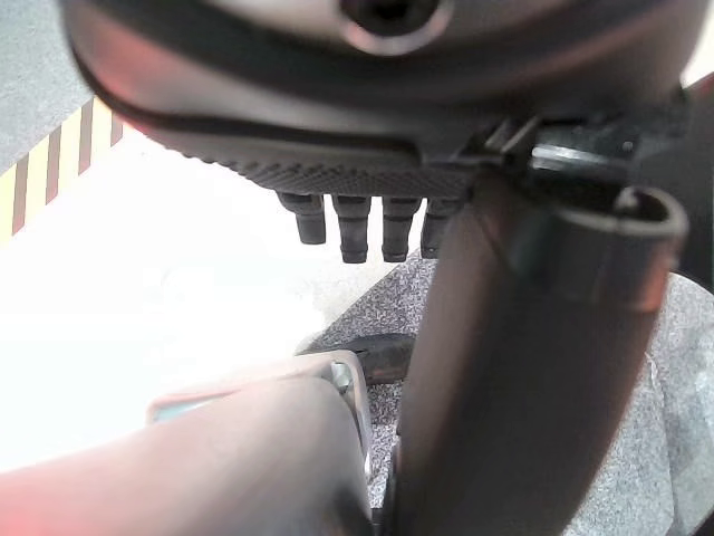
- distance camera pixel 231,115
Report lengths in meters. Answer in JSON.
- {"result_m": 0.061}
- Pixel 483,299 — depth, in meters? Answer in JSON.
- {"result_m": 0.073}
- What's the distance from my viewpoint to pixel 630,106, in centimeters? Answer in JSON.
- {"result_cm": 6.2}
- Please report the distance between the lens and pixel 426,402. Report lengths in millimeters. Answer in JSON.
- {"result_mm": 86}
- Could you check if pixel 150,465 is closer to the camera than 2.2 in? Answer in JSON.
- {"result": false}
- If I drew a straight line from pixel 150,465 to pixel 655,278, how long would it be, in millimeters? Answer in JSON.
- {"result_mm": 154}
